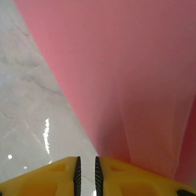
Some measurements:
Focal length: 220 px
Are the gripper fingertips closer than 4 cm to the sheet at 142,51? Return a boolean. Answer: false
